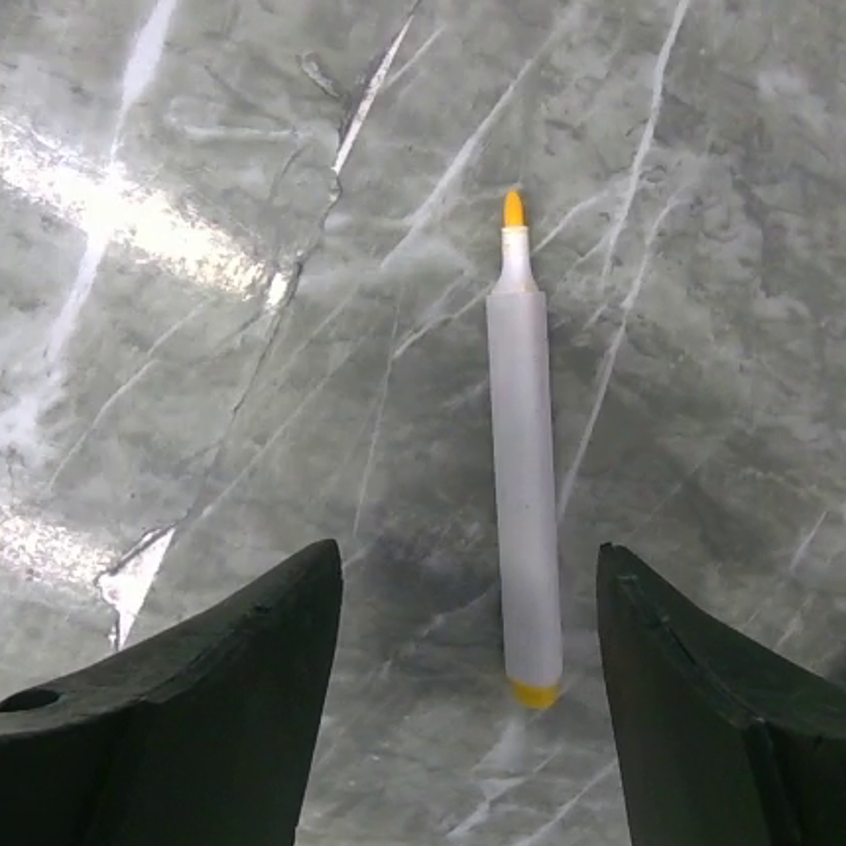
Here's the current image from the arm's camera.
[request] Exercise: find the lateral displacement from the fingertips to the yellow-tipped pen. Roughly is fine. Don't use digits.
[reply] One centimetre to the right
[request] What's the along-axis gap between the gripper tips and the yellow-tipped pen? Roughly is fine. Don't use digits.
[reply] Three centimetres
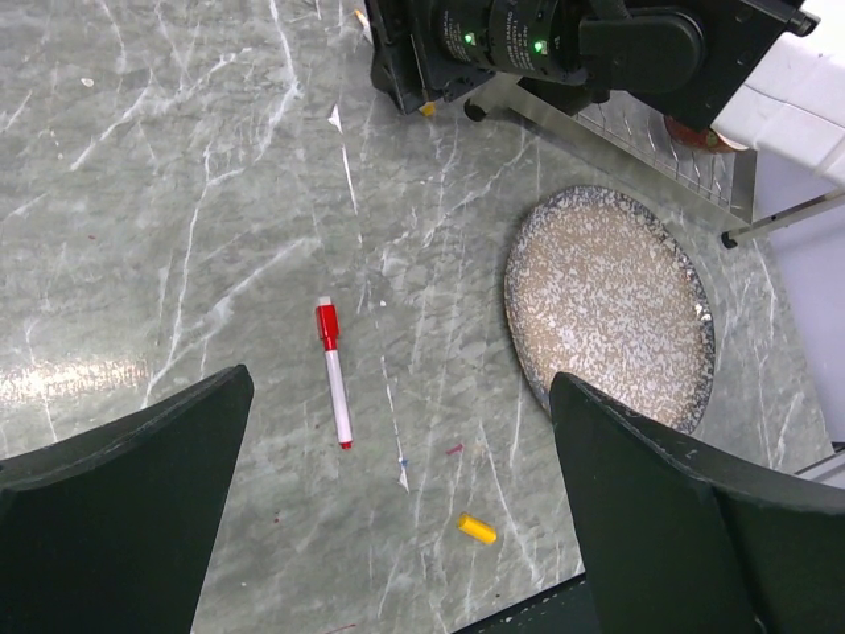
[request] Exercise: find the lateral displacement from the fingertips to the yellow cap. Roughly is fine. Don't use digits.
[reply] Five centimetres to the right
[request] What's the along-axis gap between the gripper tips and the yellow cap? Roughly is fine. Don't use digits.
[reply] Five centimetres
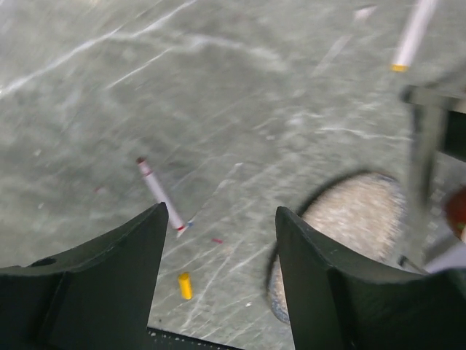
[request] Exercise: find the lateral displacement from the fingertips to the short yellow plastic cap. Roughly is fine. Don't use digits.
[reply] Five centimetres to the left
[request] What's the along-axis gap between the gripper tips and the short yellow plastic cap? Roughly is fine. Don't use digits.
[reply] Three centimetres
